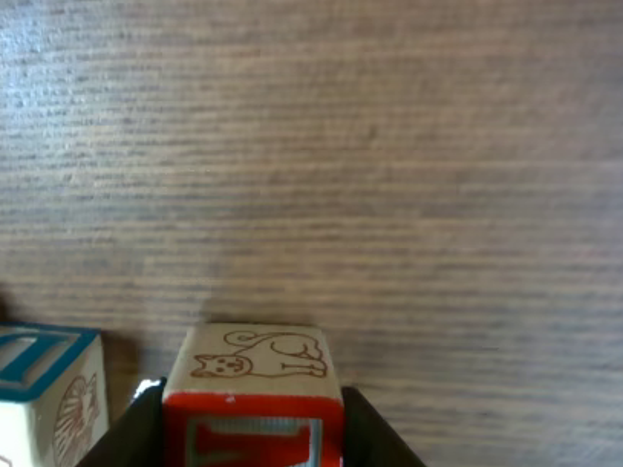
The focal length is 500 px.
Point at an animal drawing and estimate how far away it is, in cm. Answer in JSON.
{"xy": [276, 354], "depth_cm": 9.6}
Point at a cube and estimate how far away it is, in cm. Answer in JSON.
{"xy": [251, 400], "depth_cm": 8.1}
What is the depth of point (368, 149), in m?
0.097
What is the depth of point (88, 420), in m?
0.111
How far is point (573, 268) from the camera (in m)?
0.097
